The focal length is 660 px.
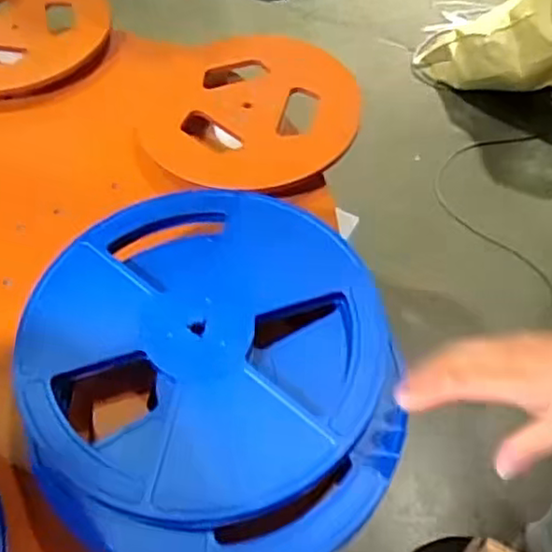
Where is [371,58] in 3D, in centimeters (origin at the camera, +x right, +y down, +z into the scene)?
(24.8, -57.2, 176.2)

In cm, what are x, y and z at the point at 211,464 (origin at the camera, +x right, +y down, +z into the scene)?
(-5.2, 15.1, 51.8)

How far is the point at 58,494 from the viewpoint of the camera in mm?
501

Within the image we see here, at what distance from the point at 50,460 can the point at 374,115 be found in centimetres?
135.2

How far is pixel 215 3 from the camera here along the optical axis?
192.5 cm

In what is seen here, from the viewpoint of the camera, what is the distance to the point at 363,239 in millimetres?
1432

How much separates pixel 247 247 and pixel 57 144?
0.362m

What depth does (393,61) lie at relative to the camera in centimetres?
172.2

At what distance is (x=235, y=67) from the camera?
882mm

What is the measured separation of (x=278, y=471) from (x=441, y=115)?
131.1cm

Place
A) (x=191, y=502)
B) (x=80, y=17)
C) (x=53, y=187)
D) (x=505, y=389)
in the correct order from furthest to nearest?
(x=80, y=17) > (x=53, y=187) > (x=191, y=502) > (x=505, y=389)

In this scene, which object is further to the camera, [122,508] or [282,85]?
[282,85]

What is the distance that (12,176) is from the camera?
81.7 cm

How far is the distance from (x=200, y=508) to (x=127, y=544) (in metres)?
0.060

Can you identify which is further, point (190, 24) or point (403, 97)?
point (190, 24)

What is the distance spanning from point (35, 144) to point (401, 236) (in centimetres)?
83.9

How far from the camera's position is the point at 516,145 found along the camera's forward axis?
5.087ft

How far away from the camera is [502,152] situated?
1.545 meters

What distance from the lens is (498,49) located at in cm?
140.5

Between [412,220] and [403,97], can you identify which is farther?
[403,97]

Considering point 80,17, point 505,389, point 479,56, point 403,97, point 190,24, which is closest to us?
point 505,389

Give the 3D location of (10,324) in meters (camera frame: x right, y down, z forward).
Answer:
(-0.292, 0.054, 0.703)

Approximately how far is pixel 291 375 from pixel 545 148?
1.194m
